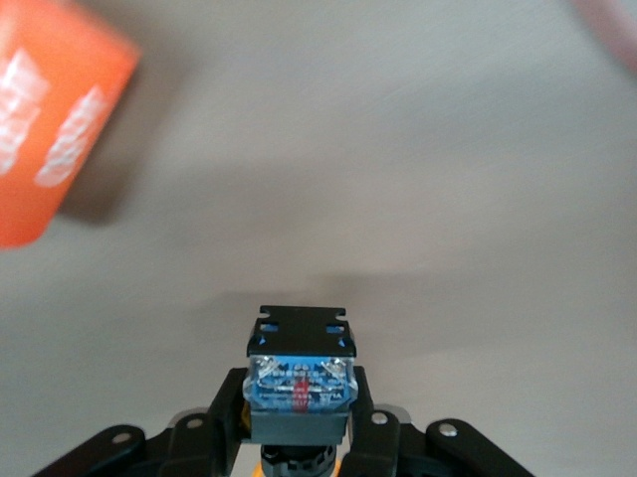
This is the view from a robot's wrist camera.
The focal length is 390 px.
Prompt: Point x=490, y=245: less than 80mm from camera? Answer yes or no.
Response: no

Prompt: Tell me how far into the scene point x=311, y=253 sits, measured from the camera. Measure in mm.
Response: about 175mm

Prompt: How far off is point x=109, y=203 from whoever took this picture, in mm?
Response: about 163mm

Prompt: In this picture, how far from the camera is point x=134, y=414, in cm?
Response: about 19.9cm

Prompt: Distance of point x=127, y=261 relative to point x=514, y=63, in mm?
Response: about 184mm

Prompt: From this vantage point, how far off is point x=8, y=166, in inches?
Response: about 4.7in

